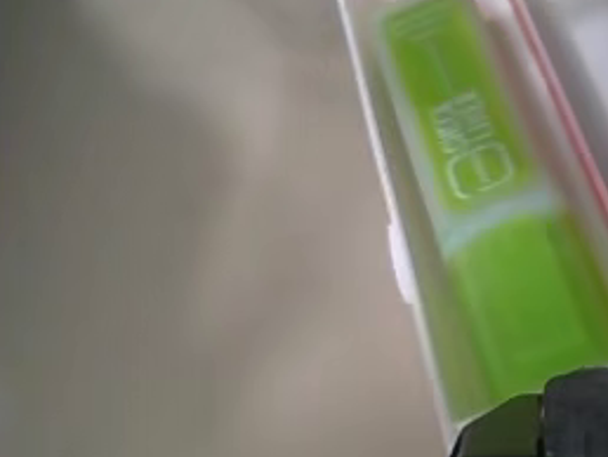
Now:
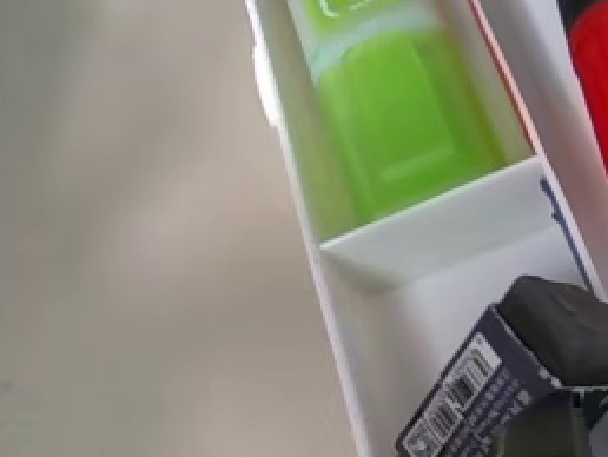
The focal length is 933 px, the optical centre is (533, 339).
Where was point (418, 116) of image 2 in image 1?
[549, 301]
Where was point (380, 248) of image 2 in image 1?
hidden
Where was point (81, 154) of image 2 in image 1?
[215, 313]
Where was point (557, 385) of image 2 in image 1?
moved
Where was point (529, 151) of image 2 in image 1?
out of view
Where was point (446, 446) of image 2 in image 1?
out of view
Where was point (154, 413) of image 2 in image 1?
out of view
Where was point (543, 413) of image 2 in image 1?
on the gripper
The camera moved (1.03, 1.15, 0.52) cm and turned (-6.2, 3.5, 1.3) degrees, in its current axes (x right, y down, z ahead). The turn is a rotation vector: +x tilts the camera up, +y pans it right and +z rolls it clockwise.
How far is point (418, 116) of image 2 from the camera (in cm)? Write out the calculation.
In image 1: (549, 301)
Lens distortion: small
Without the rotation = (549, 301) rotated by (6.2, -3.5, -1.3) degrees = (490, 199)
Disparity in y = 199 - 116 = 83 px
Pixels from centre = 199 - 339 = -140 px
Depth = (focal length * move down - pixels from centre * move ahead) / disparity = (933 * 1.15 - (-140) * 0.52) / 83 = (1072.95 - (-72.8)) / 83 = 1145.75 / 83 = 13.8 cm
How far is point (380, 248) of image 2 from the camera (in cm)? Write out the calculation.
In image 1: hidden, so can't triangulate
Estimated depth ~ 13.2 cm
